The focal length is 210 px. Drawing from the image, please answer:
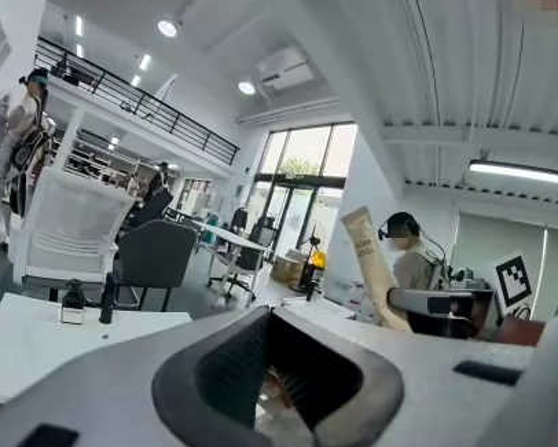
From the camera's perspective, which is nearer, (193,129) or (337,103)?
(337,103)

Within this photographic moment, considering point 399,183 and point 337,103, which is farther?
point 337,103

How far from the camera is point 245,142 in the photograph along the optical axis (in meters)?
6.674

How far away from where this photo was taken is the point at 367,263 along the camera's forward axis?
262mm

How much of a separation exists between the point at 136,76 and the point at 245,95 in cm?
342.7

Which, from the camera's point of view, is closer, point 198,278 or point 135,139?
point 198,278

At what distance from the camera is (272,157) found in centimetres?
612.1

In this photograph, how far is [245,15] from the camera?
128.98 inches

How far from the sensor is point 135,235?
0.890 meters

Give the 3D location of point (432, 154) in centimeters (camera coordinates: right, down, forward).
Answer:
(211.4, -89.7, 241.6)

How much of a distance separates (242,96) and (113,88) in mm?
3964

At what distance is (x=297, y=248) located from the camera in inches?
197.23

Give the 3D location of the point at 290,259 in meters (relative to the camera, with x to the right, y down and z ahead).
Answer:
(0.255, 0.776, 4.485)

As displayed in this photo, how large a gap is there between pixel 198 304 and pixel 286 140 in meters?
5.286

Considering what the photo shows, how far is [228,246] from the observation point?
2.894 m

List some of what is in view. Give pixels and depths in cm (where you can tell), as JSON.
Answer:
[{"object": "counter", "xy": [44, 361]}, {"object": "tube", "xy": [369, 263], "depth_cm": 26.1}]

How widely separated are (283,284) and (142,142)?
5141 millimetres

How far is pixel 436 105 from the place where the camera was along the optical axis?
156.1 cm
